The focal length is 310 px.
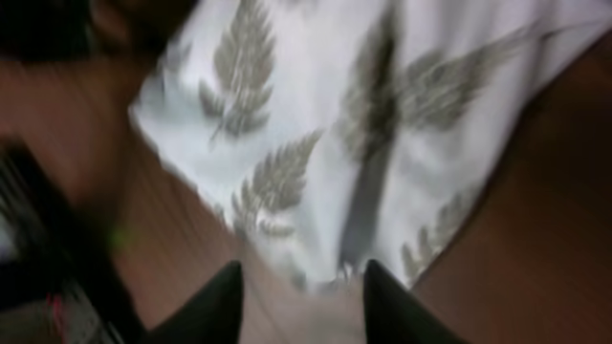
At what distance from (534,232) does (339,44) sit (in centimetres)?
15.0

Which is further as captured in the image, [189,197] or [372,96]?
[189,197]

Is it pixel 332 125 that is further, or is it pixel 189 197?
pixel 189 197

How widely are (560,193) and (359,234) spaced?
0.366 ft

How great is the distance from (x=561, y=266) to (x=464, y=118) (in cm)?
9.9

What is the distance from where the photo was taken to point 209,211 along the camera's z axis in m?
0.276

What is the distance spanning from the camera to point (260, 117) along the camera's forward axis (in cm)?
18.5

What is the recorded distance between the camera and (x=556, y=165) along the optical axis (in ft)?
0.550

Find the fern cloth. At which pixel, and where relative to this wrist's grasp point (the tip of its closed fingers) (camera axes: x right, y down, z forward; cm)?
(363, 114), offset (3.2, -6.5, 7.0)

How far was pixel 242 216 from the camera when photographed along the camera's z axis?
0.191 m

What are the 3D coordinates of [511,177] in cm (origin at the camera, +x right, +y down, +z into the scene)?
(12.0, 0.4, 17.7)

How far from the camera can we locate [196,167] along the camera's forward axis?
0.202m

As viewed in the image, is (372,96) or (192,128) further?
(192,128)

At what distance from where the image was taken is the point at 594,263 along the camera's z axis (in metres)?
0.162

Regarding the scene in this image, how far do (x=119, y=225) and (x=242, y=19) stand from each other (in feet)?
0.886

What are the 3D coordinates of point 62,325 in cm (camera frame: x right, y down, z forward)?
(-25.0, 16.1, 31.9)

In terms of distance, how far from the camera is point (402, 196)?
178 millimetres

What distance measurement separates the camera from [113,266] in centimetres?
34.0
